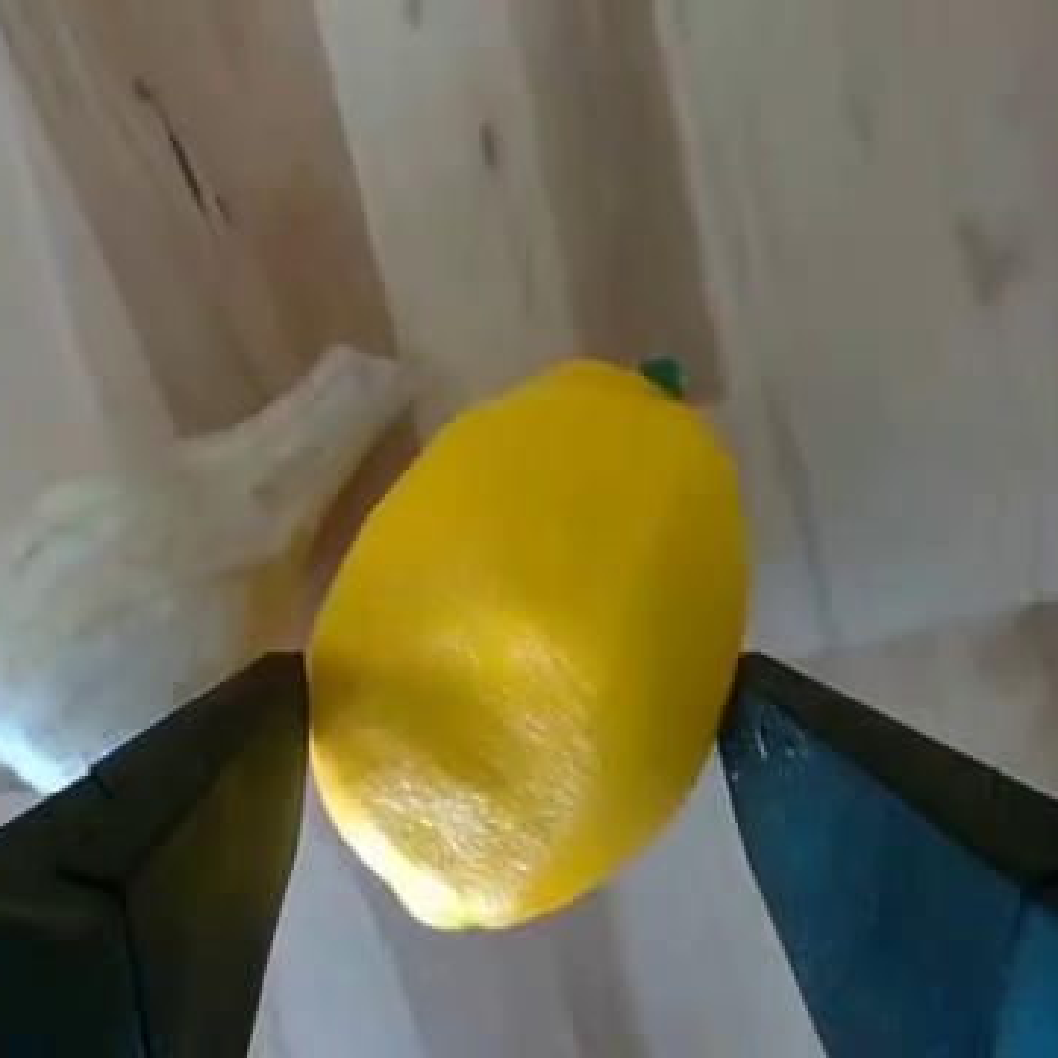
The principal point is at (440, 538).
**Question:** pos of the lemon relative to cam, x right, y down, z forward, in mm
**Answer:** (9, 7, 93)

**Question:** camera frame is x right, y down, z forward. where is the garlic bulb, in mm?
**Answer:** (-36, 7, 109)

